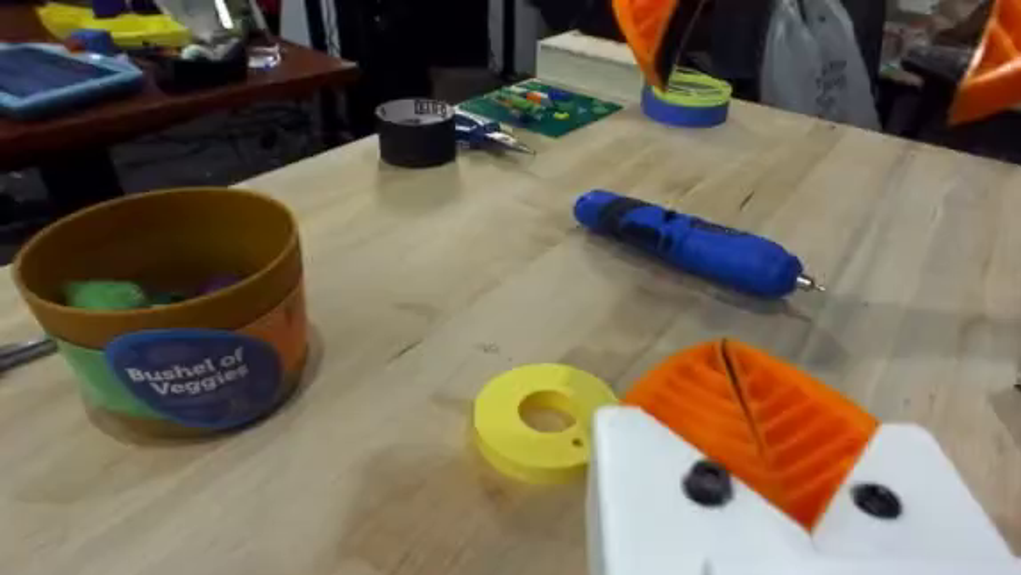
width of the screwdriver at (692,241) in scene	1.8 inches
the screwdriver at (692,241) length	8.7 inches
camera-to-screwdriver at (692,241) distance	20.9 inches
